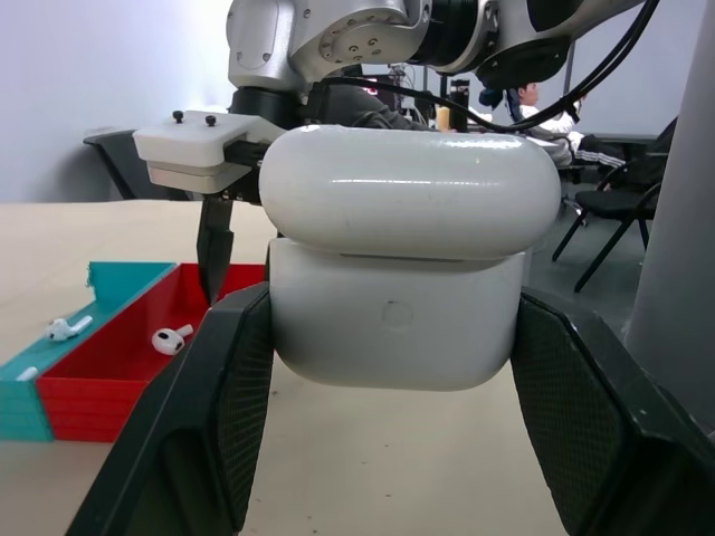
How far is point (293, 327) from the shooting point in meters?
0.09

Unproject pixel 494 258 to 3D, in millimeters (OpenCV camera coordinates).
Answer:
(25, -2, 79)

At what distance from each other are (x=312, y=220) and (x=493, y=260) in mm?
34

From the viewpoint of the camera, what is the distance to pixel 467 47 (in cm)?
29.0

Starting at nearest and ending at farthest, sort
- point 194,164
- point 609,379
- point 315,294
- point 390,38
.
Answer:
point 609,379
point 315,294
point 194,164
point 390,38

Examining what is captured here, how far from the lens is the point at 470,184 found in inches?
2.88

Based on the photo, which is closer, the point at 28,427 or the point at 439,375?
the point at 439,375

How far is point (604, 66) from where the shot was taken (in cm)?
29.5

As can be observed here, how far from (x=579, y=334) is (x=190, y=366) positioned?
0.06 metres

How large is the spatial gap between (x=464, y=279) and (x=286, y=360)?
0.04m

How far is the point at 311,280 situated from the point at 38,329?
36.8cm

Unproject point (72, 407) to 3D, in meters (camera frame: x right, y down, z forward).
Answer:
(-0.144, 0.071, 0.223)

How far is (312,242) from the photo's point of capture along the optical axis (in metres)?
0.08

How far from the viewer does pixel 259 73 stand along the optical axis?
25.0 centimetres

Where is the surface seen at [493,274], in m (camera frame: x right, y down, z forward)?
(0.026, 0.001, 0.081)

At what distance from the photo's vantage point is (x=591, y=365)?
0.212 ft

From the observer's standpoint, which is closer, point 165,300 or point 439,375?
point 439,375

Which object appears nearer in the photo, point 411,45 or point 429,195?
point 429,195

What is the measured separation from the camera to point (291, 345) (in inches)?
3.51

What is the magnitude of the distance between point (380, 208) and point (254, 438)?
46mm

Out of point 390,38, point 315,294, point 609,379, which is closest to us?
point 609,379

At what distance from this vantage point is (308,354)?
0.291 feet

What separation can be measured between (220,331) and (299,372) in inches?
0.91
